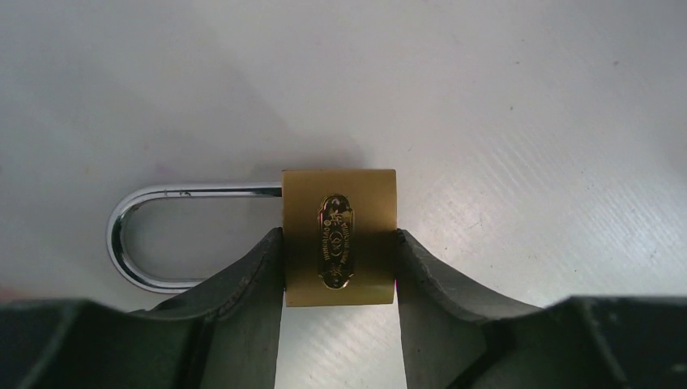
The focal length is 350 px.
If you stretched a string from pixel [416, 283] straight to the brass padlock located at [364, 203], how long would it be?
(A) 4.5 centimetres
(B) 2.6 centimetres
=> A
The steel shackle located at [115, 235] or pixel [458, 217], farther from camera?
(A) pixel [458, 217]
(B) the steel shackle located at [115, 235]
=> A
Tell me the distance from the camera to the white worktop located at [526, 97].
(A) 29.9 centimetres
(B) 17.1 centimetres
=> B
